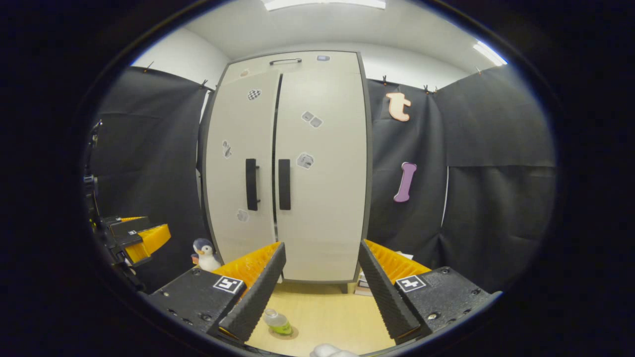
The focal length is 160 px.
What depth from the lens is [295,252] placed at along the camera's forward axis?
0.43 metres

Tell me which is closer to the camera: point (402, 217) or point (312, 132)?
point (312, 132)

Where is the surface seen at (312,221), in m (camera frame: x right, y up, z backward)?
(-0.016, -0.121, -0.421)

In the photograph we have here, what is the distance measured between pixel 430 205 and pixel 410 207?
0.17m

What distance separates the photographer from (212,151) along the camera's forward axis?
1.347ft

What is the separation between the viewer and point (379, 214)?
3.185ft

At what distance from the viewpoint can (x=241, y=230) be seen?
1.414 ft

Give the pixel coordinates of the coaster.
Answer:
(294,333)

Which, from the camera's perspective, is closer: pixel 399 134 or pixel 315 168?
pixel 315 168

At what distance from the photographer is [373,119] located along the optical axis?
3.072ft

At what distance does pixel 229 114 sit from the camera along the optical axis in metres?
0.40

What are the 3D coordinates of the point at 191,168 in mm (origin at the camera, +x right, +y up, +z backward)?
(-911, 111, -875)

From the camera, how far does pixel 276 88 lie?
38.8cm

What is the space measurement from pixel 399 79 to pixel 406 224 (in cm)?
127.4

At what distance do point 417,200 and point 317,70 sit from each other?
1.03m

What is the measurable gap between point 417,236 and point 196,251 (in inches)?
54.84

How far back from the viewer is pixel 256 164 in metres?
0.41
